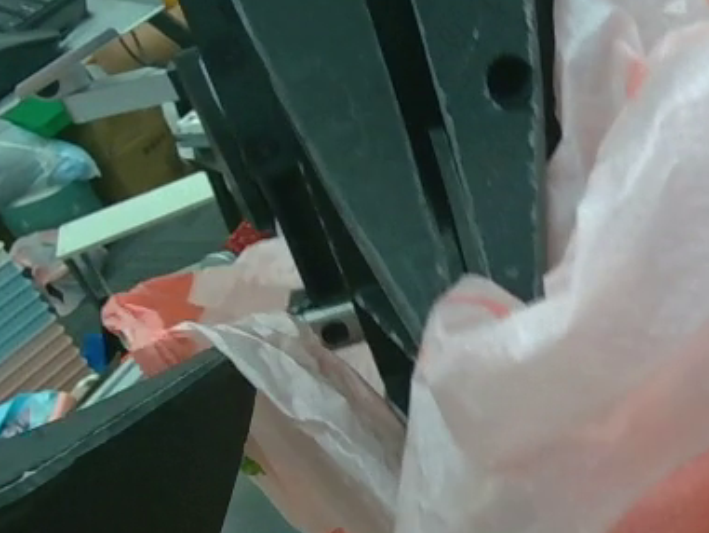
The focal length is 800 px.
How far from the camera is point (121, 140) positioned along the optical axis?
2.952 metres

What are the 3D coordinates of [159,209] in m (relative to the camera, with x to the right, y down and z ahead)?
(-0.525, -0.158, 2.368)

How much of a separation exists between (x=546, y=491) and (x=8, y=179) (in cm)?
299.6

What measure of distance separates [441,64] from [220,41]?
0.044 metres

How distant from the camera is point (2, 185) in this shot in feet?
9.354

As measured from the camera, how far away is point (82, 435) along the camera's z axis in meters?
0.109

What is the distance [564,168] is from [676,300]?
0.048m

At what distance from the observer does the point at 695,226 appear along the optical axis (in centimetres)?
7.9

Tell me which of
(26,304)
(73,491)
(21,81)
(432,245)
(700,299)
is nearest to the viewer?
(700,299)

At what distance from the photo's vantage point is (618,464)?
83 millimetres

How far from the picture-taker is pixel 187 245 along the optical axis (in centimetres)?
239.5

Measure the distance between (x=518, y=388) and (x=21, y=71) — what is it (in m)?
0.670

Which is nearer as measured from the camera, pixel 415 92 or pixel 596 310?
pixel 596 310

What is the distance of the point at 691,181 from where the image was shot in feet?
0.265

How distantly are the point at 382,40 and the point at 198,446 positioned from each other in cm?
7.2

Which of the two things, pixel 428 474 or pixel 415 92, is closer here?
pixel 428 474

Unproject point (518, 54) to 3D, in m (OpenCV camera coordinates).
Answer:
(0.026, -0.033, 0.122)

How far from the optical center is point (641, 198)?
0.268ft

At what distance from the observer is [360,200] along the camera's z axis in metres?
0.125

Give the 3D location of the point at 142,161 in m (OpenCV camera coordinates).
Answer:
(-0.719, -0.368, 2.991)

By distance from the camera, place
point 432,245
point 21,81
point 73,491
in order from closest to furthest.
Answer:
point 73,491 → point 432,245 → point 21,81

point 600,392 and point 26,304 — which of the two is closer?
point 600,392

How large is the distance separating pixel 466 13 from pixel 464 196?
0.094 feet
